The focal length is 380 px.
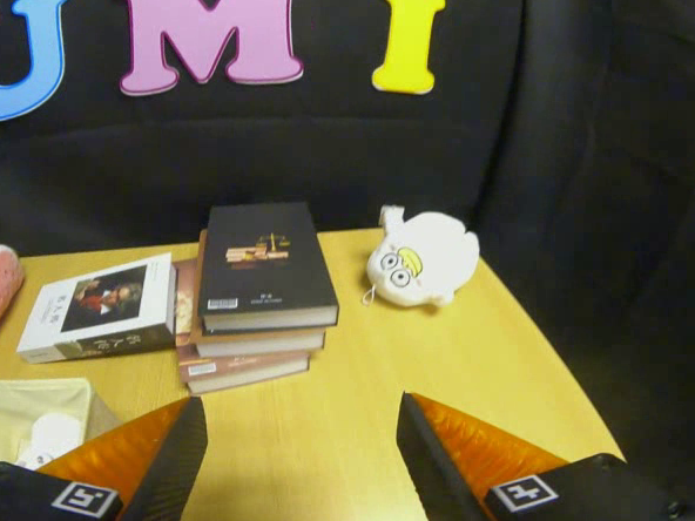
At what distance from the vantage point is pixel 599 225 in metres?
0.79

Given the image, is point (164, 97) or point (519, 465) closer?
point (519, 465)

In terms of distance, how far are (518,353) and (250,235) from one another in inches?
17.99

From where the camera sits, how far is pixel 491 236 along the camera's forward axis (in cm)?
108.7

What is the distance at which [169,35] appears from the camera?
54.2cm

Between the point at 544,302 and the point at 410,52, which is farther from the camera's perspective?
the point at 544,302

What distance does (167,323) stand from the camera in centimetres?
45.2

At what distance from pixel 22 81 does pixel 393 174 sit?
877mm

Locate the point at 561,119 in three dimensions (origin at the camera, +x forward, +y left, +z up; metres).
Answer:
(0.806, -0.555, 0.402)

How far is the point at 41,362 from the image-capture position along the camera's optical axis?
1.366 feet

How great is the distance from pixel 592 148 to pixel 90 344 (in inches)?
43.23

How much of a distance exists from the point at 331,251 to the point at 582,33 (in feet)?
2.93

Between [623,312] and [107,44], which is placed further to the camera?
[623,312]

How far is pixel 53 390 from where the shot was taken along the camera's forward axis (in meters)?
0.24

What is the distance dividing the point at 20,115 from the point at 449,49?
95.1 centimetres

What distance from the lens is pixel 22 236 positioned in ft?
2.13

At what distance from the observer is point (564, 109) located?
793mm

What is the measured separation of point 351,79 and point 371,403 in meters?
0.70

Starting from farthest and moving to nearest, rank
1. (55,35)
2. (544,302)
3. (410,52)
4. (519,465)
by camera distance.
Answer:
(544,302), (410,52), (55,35), (519,465)

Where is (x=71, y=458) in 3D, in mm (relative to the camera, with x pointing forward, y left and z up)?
(78, 80, -69)

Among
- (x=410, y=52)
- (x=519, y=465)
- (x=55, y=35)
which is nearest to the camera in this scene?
(x=519, y=465)

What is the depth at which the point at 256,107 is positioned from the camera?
0.70 metres

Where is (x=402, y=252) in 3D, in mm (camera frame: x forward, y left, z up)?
(593, -85, 13)
